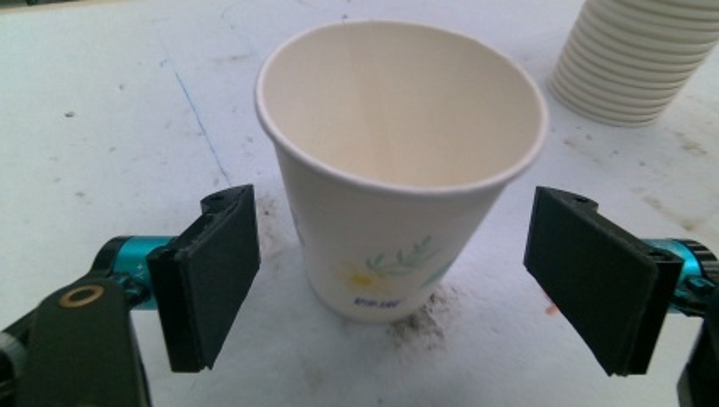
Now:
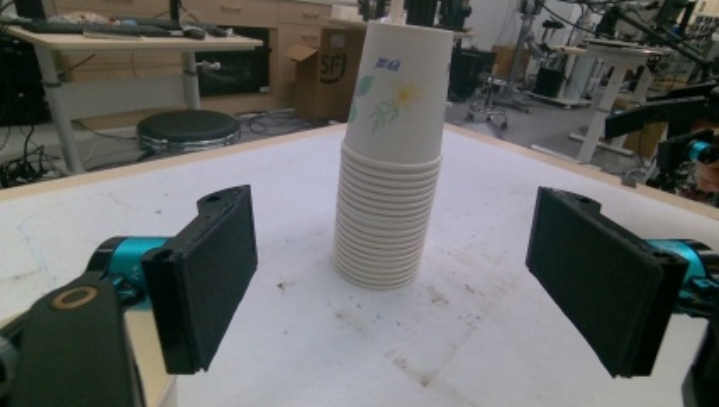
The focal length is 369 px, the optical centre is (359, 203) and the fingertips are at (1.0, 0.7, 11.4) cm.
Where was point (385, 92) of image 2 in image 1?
out of view
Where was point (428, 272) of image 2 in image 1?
[673, 117]
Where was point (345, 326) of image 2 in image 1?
[577, 154]
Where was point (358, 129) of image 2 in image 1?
out of view
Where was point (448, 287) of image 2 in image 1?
[704, 137]
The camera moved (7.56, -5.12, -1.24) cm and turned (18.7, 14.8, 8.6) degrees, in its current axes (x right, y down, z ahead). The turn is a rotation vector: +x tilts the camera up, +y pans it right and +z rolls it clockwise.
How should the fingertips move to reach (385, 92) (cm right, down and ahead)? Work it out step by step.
Same point in image 1: out of view, so can't triangulate
Estimated depth ≈ 21.9 cm
Right of the camera = (x - centre x) × depth / focal length = (385 - 359) × 21.9 / 369 = 1.5 cm
Down from the camera = (y - centre y) × depth / focal length = (92 - 203) × 21.9 / 369 = -6.6 cm
Offset = (right, down, depth) - fingertips = (1.5, -6.6, 21.9) - (1.0, 0.7, 11.4) = (0.5, -7.3, 10.5) cm
Between the fingers? no
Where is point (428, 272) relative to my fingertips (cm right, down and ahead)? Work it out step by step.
Same point in image 1: (673, 117)
Lens distortion: small
Without the rotation = (673, 117) rotated by (-18.7, -14.8, -8.6) degrees = (524, 212)
Parallax in x = 524 - 428 = 96 px
Pixels from centre = 524 - 359 = 165 px
Depth = (focal length × move right - pixels from centre × move ahead) / parallax = (369 × 7.56 - 165 × (-1.24)) / 96 = (2789.64 - (-204.6)) / 96 = 2994.24 / 96 = 31.2 cm
Right of the camera = (x - centre x) × depth / focal length = (428 - 359) × 31.2 / 369 = 5.8 cm
Down from the camera = (y - centre y) × depth / focal length = (272 - 203) × 31.2 / 369 = 5.8 cm
Offset = (right, down, depth) - fingertips = (5.8, 5.8, 31.2) - (1.0, 0.7, 11.4) = (4.8, 5.1, 19.8) cm
Between the fingers? no
